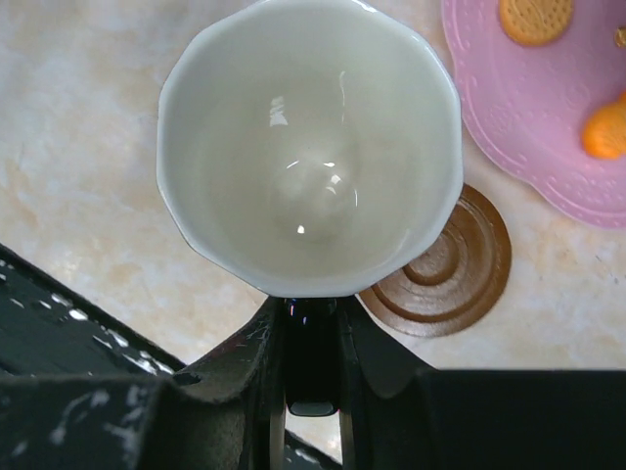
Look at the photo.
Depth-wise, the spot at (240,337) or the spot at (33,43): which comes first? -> the spot at (240,337)
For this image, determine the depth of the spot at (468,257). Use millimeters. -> 284 mm
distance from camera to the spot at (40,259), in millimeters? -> 301 mm
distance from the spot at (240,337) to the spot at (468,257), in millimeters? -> 222 mm
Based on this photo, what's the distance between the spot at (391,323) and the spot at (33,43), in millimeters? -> 313 mm
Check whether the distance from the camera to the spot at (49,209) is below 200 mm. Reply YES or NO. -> NO
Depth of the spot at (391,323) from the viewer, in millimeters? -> 285 mm
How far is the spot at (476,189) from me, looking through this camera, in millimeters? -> 290 mm
